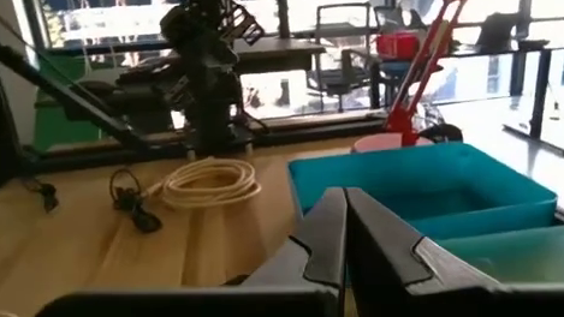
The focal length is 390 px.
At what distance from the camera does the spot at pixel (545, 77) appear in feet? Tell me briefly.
Roughly 9.3 ft from the viewpoint.
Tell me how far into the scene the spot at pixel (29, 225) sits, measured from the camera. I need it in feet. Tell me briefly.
Roughly 1.8 ft from the viewpoint.
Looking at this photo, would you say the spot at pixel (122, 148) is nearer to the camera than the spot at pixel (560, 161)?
Yes.
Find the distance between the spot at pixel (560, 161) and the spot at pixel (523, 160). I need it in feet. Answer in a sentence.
It's about 0.8 ft.
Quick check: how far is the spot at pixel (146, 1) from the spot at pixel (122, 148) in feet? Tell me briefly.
Around 9.5 ft.
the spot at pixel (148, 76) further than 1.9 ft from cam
Yes.
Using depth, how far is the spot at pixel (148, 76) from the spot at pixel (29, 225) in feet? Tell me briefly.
Straight line: 2.4 ft.
